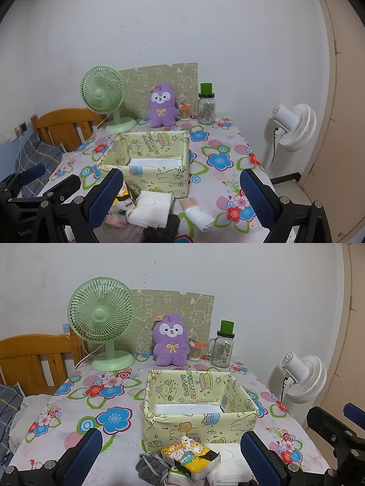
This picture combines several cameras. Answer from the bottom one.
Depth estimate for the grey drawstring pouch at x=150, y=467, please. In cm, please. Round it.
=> 22
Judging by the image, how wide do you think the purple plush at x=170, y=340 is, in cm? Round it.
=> 13
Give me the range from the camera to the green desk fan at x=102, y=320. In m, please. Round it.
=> 0.44
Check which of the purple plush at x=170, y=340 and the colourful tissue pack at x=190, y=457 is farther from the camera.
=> purple plush
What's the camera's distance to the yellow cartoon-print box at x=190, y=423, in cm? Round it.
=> 24
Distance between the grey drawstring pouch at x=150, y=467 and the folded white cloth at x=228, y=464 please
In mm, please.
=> 115
